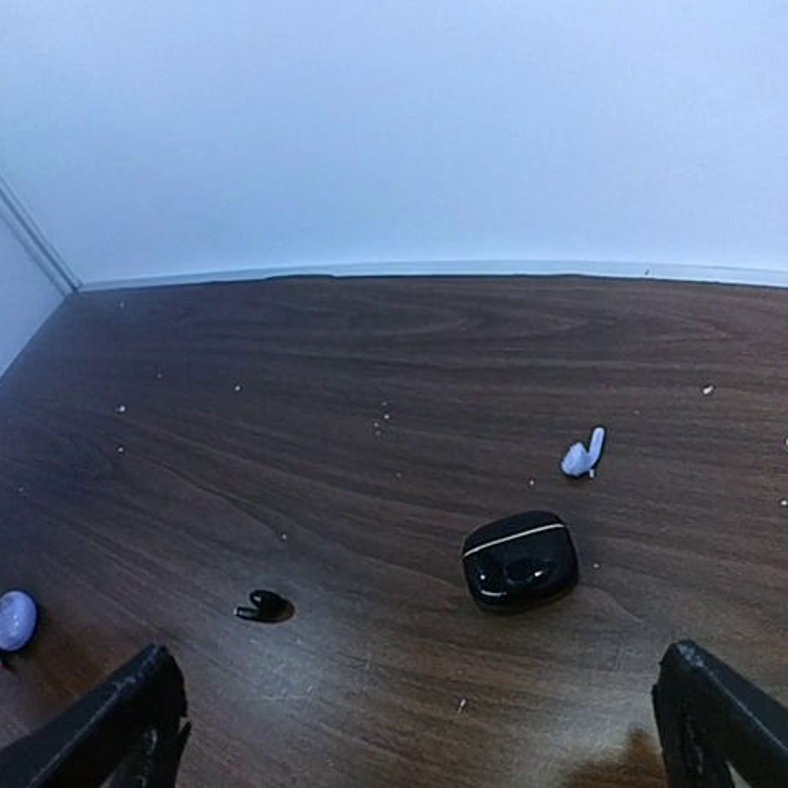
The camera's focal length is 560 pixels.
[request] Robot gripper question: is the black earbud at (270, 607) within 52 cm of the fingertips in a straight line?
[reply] yes
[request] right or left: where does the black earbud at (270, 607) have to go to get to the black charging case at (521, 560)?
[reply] right
